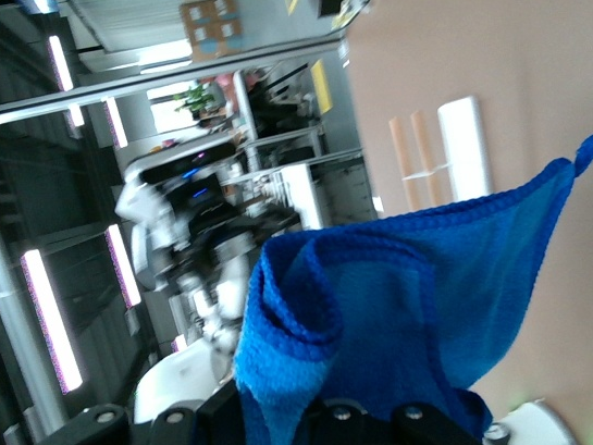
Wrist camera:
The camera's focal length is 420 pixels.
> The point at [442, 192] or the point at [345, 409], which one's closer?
the point at [345, 409]
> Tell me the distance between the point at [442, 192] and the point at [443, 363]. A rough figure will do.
0.80 m
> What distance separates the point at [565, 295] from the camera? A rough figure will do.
0.67 m
